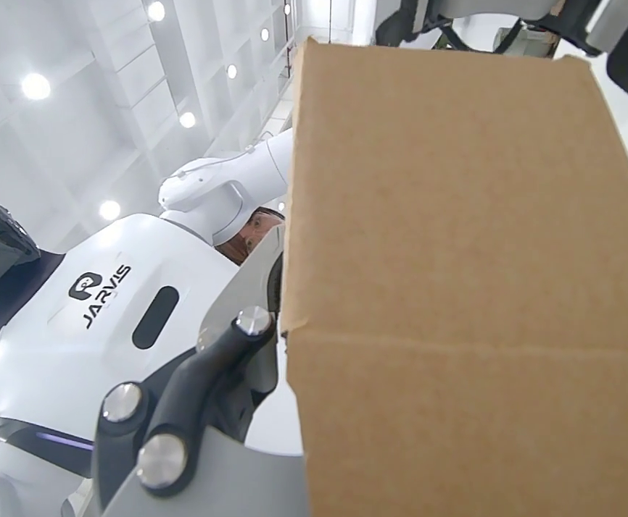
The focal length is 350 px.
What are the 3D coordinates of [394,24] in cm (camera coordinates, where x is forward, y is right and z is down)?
(12.4, 3.1, -9.1)

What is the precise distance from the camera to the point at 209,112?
5274 mm

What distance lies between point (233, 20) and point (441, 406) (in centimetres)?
642.6

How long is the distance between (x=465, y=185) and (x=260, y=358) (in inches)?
2.39

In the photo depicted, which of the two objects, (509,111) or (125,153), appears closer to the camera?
(509,111)

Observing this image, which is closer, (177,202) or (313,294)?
(313,294)

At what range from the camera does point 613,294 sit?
0.06m

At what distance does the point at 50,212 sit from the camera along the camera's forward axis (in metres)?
3.85

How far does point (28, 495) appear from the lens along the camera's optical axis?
333 millimetres

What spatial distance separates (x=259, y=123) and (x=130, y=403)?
21.653 ft

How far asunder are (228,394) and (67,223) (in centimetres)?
497.7

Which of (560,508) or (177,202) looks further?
(177,202)

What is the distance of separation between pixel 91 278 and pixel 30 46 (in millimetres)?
4515

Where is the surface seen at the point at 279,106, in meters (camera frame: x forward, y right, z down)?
(6.233, -0.667, -2.869)

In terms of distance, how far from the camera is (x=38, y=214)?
3744 mm

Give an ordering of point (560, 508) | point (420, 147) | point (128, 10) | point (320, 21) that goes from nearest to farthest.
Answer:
point (560, 508)
point (420, 147)
point (128, 10)
point (320, 21)

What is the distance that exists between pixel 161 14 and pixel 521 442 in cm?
556.0

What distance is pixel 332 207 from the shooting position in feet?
0.23

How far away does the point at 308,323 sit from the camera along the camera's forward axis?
2.43 inches

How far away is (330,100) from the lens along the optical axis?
82mm

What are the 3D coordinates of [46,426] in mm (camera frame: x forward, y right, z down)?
(321, -251, 158)

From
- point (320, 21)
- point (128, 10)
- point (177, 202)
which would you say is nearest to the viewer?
point (177, 202)

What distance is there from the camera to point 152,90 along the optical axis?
172.82 inches
